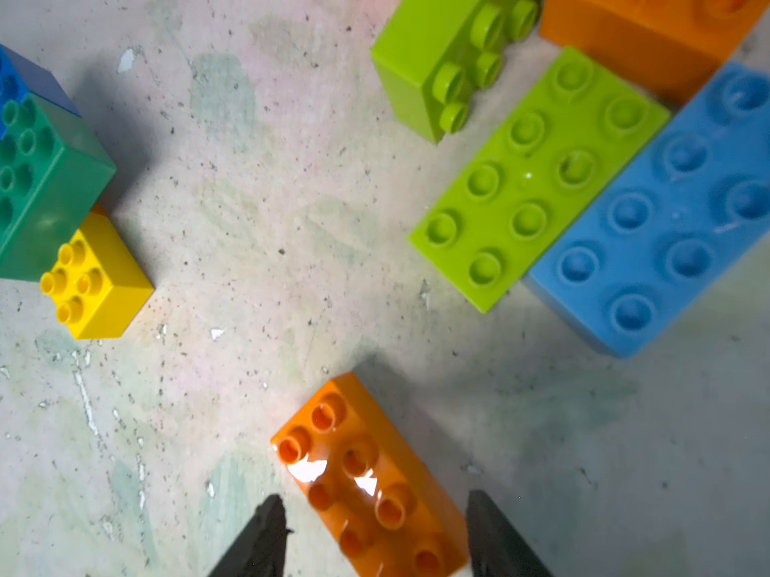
Query: Which way in the image would the dark blue lego brick at pixel (744, 152) need to slide to cover the green brick at pixel (583, 122), right or left?
Result: Left
Query: Going to the orange brick at pixel (391, 517) after the dark blue lego brick at pixel (744, 152), would the gripper head left or right?
Result: Left
Query: If a pointer moved straight across the picture from right to left, would it pass the orange brick at pixel (391, 517) before the green brick at pixel (583, 122)?
Result: No
Query: Scanning the photo from top to bottom, which of the orange brick at pixel (391, 517) or the dark blue lego brick at pixel (744, 152) would you reach first?
Result: The dark blue lego brick
